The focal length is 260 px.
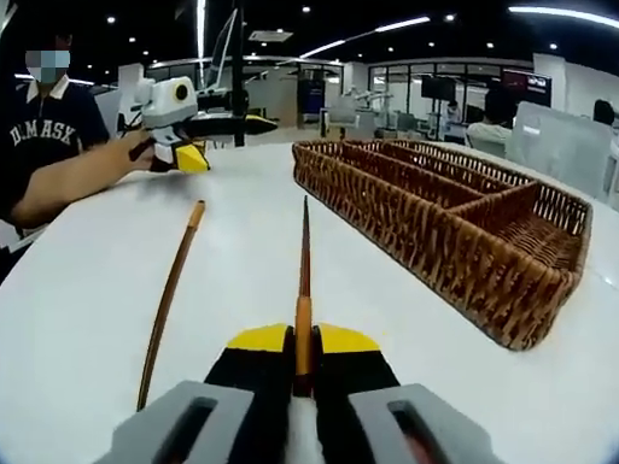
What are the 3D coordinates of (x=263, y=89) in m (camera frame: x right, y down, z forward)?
(-0.979, -3.082, 4.845)

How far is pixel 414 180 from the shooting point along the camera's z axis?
254mm

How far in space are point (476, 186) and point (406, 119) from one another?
5022 mm

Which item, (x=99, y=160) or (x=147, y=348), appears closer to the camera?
(x=147, y=348)

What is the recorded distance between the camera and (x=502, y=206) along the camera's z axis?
0.187 m

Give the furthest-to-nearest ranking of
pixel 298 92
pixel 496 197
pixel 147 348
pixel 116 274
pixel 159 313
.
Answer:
pixel 298 92
pixel 496 197
pixel 116 274
pixel 159 313
pixel 147 348

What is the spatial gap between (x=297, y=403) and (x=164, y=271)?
0.430 feet

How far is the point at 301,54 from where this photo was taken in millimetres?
4748

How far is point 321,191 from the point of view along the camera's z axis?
28.1cm

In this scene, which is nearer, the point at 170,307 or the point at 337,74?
the point at 170,307

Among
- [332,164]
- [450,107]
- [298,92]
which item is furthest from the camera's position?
[298,92]

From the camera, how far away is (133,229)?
21.2 centimetres

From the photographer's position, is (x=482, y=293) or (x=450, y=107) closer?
(x=482, y=293)

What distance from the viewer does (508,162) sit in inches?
25.82

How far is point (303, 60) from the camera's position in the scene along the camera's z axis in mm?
4778

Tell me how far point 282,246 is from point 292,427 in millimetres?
144

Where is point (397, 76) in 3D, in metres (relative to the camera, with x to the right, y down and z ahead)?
(2.047, -3.460, 4.722)

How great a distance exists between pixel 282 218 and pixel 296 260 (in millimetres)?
73

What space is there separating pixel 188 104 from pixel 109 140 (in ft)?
2.430

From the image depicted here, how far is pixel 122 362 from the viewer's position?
92 millimetres

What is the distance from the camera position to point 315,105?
16.635 feet

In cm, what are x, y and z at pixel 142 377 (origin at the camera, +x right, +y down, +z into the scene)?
(-7.9, 7.3, 8.9)
